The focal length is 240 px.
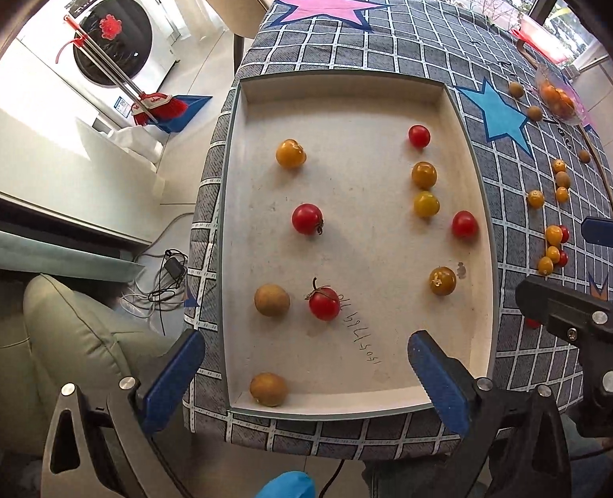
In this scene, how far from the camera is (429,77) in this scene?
8.74 inches

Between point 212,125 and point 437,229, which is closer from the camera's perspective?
point 437,229

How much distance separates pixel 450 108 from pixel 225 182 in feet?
0.73

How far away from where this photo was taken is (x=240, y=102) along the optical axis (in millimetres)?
198

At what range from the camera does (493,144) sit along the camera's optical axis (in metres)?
0.20

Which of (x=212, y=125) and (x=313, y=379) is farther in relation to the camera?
(x=212, y=125)

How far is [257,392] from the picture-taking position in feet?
0.51

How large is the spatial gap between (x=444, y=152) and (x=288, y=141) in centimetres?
15.1

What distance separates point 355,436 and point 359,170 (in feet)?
0.77

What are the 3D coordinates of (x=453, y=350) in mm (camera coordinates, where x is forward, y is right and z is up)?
(172, 129, -86)

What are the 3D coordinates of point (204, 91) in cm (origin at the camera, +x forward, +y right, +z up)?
(92.8, -48.8, 76.5)

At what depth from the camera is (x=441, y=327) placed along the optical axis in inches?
6.93

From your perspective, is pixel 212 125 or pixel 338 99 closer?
pixel 338 99

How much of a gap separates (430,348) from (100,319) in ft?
1.76

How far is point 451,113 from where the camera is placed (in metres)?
0.18

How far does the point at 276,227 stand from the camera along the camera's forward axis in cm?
19.9

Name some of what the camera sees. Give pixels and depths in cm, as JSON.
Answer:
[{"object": "shallow tray", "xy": [362, 247], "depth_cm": 19.1}, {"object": "stem", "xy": [315, 289], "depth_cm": 17.3}]

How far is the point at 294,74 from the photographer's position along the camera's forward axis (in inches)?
7.52
